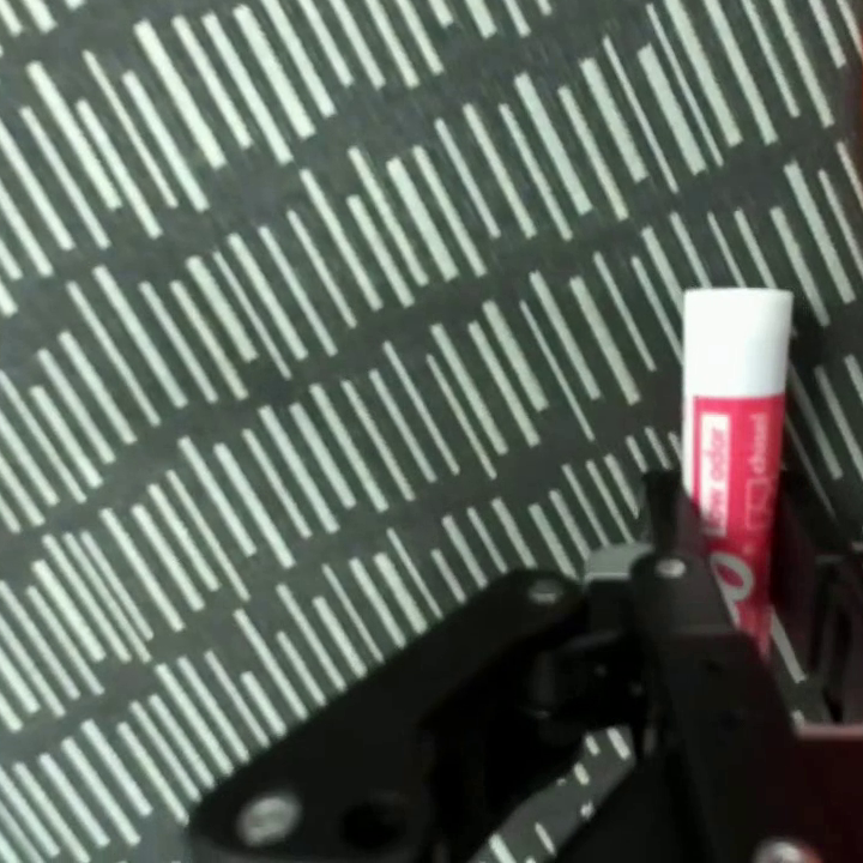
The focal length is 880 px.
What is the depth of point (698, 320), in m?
0.146
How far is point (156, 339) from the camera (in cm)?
16.3
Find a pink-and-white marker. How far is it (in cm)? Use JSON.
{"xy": [732, 315], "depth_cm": 14.2}
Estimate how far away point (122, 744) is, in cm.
18.2
